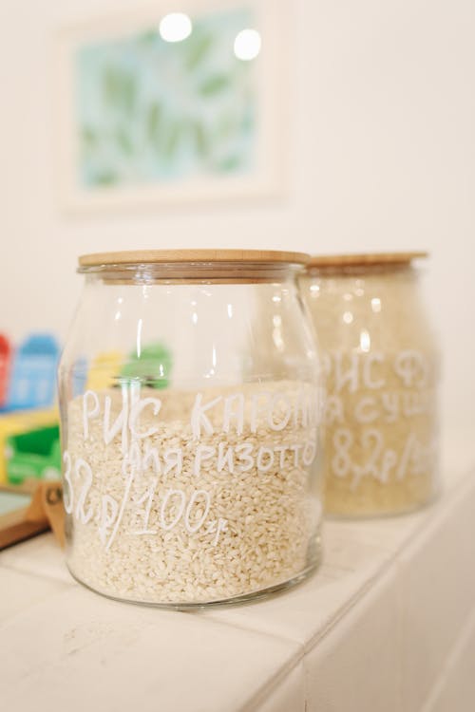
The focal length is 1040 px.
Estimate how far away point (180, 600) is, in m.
0.638
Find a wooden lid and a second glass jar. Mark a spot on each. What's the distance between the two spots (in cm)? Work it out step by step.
Wooden lid: pixel (193, 257), depth ~ 63.6 cm
Second glass jar: pixel (376, 382), depth ~ 78.5 cm
Gap in the image plane ~ 15.4 cm
Depth gap = 78.5 - 63.6 = 14.9 cm
Total distance = sqrt(gap in the image plane**2 + depth gap**2) = sqrt(15.4**2 + 14.9**2) = 21.4 cm
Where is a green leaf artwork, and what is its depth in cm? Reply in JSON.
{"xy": [166, 105], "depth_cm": 165.8}
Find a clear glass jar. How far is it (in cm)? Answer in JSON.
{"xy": [190, 427], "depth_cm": 63.4}
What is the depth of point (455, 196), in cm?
141.1
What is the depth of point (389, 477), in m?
0.797
